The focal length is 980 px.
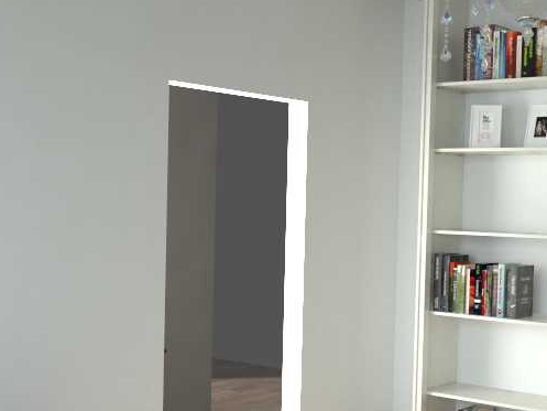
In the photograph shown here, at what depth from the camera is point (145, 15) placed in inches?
157

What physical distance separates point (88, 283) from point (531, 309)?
2.18m

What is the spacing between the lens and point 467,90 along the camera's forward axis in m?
5.01

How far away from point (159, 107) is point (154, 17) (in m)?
0.36

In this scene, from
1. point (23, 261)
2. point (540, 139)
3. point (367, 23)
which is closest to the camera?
point (23, 261)

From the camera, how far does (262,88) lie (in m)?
4.52

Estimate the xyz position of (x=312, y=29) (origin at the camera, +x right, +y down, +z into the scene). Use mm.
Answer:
(190, -854, 4776)

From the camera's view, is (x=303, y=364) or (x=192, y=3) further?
(x=303, y=364)

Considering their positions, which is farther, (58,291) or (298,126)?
(298,126)

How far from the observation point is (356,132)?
5.07m

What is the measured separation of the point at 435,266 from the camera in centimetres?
488

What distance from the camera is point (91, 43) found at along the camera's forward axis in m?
3.79

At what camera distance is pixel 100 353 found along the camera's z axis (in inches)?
151

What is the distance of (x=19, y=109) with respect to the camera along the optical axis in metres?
3.56

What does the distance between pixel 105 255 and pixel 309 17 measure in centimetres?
165

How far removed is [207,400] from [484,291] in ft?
8.38

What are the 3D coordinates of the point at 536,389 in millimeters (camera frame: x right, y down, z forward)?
(1327, 928, 4817)

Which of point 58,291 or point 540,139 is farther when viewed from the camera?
point 540,139

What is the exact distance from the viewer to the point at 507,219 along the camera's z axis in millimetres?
4941

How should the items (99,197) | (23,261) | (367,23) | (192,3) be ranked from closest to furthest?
(23,261), (99,197), (192,3), (367,23)

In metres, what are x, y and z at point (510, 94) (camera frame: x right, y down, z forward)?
(1.21, -0.57, 4.95)

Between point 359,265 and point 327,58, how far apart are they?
1082mm

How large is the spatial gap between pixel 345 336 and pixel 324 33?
1.54 meters
